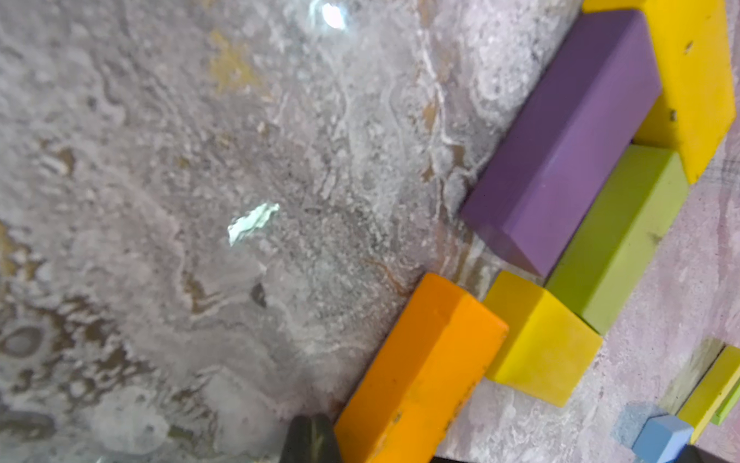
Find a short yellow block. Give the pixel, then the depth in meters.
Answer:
[539,338], 0.124 meters

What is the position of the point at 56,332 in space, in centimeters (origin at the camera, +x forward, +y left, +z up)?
(5.3, 5.1, -1.6)

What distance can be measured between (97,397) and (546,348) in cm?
12.6

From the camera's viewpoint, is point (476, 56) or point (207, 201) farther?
point (476, 56)

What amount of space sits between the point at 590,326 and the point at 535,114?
0.272ft

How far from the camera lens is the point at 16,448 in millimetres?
54

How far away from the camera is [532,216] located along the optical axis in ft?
0.322

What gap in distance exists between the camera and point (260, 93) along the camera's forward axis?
62 mm

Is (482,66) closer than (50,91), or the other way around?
(50,91)

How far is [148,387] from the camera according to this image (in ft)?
0.216

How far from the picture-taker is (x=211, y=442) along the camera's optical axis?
7.9cm

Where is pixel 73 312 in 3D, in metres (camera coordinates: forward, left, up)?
(0.054, 0.049, -0.013)

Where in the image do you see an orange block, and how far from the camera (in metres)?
[414, 372], 0.094 metres

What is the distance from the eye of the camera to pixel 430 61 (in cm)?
8.3

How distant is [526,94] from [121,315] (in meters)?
0.108

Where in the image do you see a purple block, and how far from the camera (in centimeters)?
[567, 145], 9.7 centimeters

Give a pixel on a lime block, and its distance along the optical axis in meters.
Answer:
(618, 236), 0.140 meters

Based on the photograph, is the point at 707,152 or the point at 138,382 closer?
the point at 138,382

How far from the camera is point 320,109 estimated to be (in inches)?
2.76

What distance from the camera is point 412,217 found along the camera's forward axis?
95mm

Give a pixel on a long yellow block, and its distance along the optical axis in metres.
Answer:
(680,26), 0.111 metres

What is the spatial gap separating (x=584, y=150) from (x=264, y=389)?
0.097m
